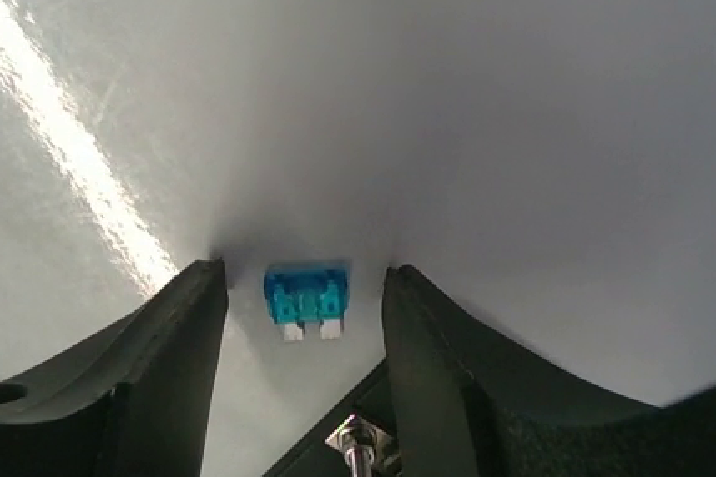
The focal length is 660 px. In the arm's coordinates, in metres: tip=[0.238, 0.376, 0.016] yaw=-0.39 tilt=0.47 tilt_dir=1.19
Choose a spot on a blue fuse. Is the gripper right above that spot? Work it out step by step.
Blue fuse: pixel (304, 292)
Where the gripper would land: (290, 275)
Gap right in the picture ≈ 0.004 m
Gap up in the picture ≈ -0.001 m
Picture right, in the arm's axes = (cos(yaw), sin(yaw)) = (cos(-0.39), sin(-0.39)) = (0.925, -0.380)
Picture up, in the arm's axes = (-sin(yaw), cos(yaw)) = (0.380, 0.925)
Move = gap right × picture right + gap up × picture up = 0.004 × (0.925, -0.380) + (-0.001) × (0.380, 0.925) = (0.003, -0.002) m
Target = tip + move = (0.238, 0.376) + (0.003, -0.002) = (0.241, 0.374) m
Length of the move = √(0.003² + (-0.002)²) = 0.004 m
Lined up (within 0.02 m)? 0.004 < 0.02, so yes
